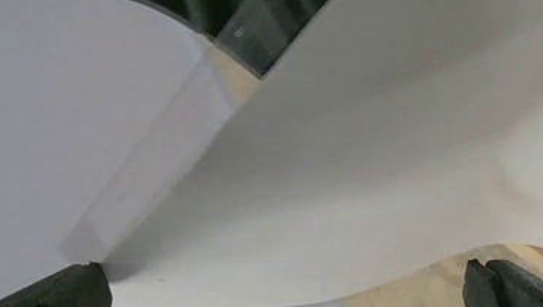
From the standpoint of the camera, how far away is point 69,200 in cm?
61.5

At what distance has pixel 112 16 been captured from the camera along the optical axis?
72.3cm

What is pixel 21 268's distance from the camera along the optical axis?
569 mm

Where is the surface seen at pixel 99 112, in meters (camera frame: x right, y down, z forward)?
(-0.176, -0.042, 0.668)

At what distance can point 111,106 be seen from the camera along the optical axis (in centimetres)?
67.7

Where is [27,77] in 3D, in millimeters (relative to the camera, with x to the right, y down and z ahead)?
(-240, -75, 648)

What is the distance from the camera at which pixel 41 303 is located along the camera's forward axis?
120 millimetres

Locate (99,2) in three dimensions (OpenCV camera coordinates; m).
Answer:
(-0.189, -0.167, 0.722)

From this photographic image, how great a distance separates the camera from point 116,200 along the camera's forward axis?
2.086 feet

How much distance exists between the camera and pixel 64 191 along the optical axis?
2.021 ft

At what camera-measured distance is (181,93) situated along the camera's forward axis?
0.72 meters

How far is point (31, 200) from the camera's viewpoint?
59.9 cm
